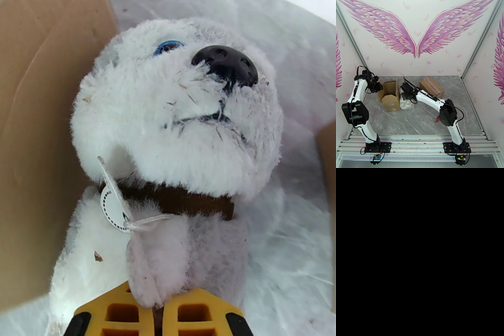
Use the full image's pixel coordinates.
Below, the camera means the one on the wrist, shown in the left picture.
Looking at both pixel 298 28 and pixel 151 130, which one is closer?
pixel 151 130

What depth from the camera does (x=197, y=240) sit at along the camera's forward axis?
87 millimetres

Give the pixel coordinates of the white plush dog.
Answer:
[177,122]

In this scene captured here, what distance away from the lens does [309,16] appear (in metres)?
0.27

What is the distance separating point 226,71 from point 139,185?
57mm

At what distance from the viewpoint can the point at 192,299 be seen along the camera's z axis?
70 mm

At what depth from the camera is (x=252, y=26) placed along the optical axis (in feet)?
0.88

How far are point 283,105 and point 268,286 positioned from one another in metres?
0.20

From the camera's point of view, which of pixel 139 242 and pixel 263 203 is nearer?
pixel 139 242

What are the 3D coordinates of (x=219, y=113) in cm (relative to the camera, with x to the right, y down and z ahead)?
(1.9, -2.0, 8.2)

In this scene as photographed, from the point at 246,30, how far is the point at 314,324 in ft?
1.31

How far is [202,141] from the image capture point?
81mm

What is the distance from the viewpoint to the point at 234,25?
269 millimetres

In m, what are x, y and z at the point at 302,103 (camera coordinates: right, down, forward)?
(0.165, -0.078, 0.241)

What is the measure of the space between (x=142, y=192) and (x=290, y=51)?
29.7 centimetres

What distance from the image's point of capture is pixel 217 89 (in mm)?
82

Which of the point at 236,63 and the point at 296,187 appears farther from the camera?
the point at 296,187

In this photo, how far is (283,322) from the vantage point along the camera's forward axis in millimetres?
197
